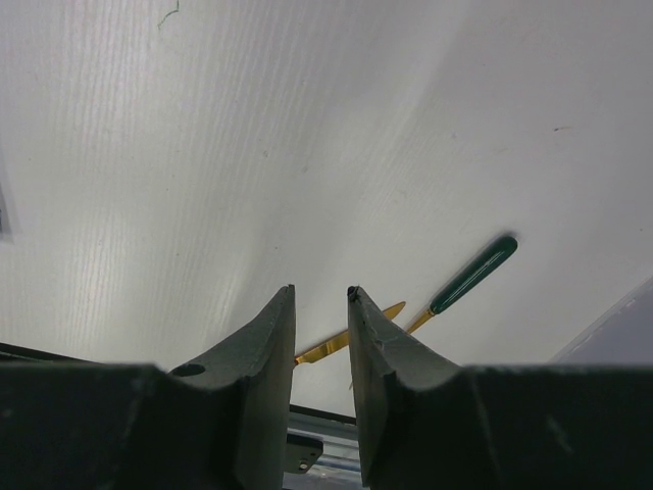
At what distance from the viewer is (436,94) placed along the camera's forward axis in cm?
21.6

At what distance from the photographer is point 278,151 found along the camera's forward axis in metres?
0.236

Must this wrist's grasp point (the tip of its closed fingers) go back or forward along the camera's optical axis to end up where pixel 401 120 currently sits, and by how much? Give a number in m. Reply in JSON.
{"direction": "forward", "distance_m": 0.076}

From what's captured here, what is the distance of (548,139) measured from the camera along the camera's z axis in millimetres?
232

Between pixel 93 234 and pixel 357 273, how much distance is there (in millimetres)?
187

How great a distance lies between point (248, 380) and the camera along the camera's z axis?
0.066m

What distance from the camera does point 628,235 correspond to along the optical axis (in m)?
0.275

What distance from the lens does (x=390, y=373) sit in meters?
0.071

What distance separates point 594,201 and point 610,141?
4.2 centimetres

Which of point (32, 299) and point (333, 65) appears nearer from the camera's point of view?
point (333, 65)

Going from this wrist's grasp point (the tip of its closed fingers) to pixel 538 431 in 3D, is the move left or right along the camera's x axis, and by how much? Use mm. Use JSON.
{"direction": "right", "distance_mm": 18}

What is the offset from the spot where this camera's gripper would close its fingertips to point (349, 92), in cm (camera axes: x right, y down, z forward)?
(1.4, -10.0, 6.6)

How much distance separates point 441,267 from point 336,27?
6.95 inches

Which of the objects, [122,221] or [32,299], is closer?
[122,221]

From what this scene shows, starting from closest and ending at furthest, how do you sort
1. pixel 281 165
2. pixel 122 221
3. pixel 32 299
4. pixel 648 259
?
1. pixel 281 165
2. pixel 122 221
3. pixel 648 259
4. pixel 32 299

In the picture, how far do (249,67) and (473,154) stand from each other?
13.8 centimetres

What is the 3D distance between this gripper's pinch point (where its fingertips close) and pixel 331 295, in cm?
16.1

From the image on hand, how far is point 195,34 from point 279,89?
0.048m

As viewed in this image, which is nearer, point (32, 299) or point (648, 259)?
point (648, 259)

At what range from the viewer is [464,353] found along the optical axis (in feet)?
1.165

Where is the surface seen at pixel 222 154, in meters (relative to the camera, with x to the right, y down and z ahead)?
(-0.062, -0.055, 0.237)

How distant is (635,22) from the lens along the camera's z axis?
19.6cm

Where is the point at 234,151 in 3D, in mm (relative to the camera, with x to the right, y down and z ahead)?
(-55, -56, 236)

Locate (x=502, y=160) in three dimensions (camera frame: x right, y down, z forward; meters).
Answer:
(0.107, -0.052, 0.240)

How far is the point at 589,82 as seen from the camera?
0.698 ft

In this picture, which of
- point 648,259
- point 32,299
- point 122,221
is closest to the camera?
point 122,221

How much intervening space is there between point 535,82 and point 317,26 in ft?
0.393
